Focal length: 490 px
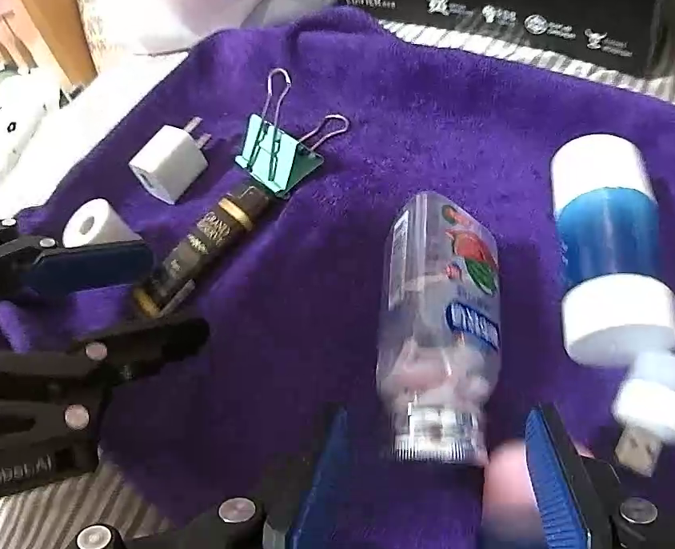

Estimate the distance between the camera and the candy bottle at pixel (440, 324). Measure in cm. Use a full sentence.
The z-distance from the camera to the candy bottle at pixel (440, 324) is 13.1 centimeters.
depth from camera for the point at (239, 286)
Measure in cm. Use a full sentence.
From the viewpoint of this photo, the point at (239, 286) is 20.4 centimeters away.
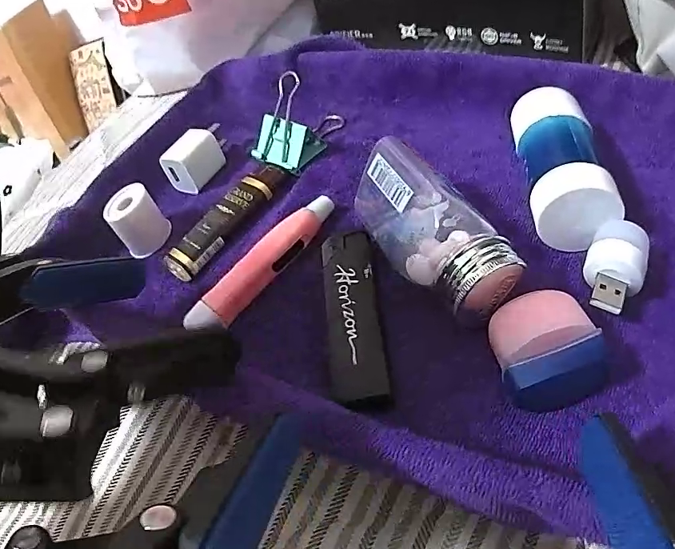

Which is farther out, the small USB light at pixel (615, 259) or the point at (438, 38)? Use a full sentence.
When the small USB light at pixel (615, 259) and the point at (438, 38) are compared by camera distance, the farther is the point at (438, 38).
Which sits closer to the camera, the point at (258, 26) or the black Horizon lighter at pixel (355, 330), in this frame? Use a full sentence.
Between the point at (258, 26) and the black Horizon lighter at pixel (355, 330), the lens is nearest to the black Horizon lighter at pixel (355, 330).
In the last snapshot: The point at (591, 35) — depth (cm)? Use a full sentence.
The z-distance from the camera to the point at (591, 35) is 26.6 centimeters.
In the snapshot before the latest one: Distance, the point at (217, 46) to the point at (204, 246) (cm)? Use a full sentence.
A straight line from the point at (217, 46) to the point at (204, 246) would be 14.4 centimeters long.
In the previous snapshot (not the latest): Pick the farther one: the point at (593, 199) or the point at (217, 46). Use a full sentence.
In terms of distance to the camera, between the point at (593, 199) and the point at (217, 46) the larger belongs to the point at (217, 46).
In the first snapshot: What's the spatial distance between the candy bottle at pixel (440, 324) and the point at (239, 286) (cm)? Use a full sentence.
The actual distance between the candy bottle at pixel (440, 324) and the point at (239, 286) is close to 10.0 centimeters.
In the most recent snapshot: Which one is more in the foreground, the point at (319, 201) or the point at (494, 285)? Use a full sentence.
Between the point at (319, 201) and the point at (494, 285), the one more in the foreground is the point at (494, 285).
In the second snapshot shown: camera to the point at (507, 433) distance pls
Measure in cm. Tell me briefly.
The depth of the point at (507, 433) is 14.5 centimeters.
